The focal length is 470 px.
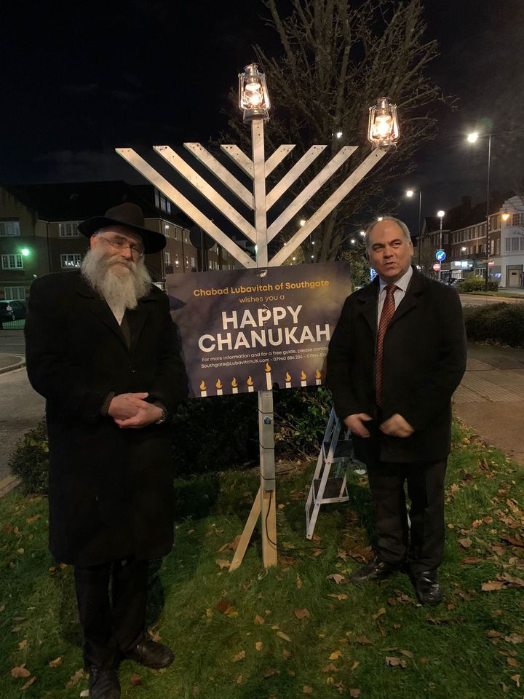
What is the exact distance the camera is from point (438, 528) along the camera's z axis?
9.89ft

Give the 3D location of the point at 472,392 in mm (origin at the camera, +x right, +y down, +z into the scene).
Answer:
(3414, 690, 7656)

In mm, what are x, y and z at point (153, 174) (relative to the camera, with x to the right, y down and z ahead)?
(-730, -1183, 3193)

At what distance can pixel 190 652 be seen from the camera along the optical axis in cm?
275

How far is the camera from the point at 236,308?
3.15 metres

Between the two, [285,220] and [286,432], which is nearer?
[285,220]

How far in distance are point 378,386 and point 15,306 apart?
120 feet

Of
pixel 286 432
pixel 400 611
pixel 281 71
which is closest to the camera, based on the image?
pixel 400 611

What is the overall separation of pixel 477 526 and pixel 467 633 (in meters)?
1.26

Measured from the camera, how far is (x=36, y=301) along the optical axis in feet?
7.52

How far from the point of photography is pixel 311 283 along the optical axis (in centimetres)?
322

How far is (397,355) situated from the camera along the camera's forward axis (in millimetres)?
2859

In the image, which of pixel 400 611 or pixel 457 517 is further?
pixel 457 517

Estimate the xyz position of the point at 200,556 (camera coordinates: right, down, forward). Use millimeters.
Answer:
(-471, 1586, 3619)

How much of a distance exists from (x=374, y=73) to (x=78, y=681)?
7430mm

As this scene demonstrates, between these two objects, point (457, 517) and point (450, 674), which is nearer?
point (450, 674)

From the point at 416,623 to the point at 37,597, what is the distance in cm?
254

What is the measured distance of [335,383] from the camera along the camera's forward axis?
310 cm

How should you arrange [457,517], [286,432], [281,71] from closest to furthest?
[457,517] → [286,432] → [281,71]

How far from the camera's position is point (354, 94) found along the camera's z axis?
6.97 m

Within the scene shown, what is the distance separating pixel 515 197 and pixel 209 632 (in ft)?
227

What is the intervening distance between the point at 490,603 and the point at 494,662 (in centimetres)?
47

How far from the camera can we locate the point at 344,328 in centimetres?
312
